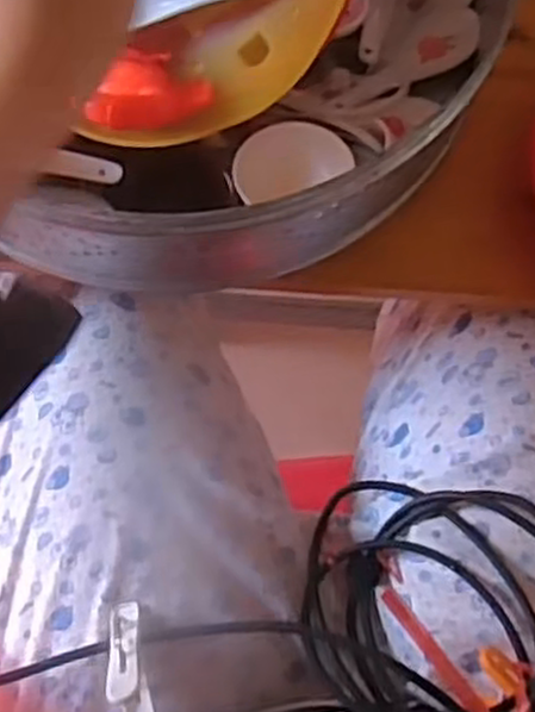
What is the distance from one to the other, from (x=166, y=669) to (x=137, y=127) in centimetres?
26.3

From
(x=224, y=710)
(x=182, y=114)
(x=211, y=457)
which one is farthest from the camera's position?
(x=211, y=457)

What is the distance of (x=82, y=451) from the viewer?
18.77 inches

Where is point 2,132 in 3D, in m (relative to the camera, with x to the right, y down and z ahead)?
(-0.092, -0.078, 0.294)

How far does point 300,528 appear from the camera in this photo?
1.660 ft

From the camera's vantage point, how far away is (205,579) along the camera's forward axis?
461 mm

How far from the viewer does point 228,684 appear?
45.0cm

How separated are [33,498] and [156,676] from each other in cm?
11.0

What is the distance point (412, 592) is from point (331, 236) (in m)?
0.195

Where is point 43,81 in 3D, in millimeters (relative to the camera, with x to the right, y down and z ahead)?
(-79, -97, 297)

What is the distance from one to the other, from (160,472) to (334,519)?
0.374 ft

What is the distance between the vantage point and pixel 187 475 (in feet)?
1.572

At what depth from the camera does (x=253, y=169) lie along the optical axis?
46.2 centimetres

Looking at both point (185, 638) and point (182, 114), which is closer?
point (182, 114)

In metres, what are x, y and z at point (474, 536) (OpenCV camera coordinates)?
(0.110, 0.094, 0.489)

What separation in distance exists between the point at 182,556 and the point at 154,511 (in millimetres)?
27

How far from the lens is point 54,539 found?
0.467 m

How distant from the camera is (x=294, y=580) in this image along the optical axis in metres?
0.490

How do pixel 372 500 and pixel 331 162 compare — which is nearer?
pixel 331 162

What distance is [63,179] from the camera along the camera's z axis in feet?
1.429

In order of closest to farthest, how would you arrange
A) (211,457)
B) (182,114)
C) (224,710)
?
(182,114), (224,710), (211,457)

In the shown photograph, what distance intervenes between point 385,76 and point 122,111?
20.0 cm

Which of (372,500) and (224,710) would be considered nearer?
(224,710)
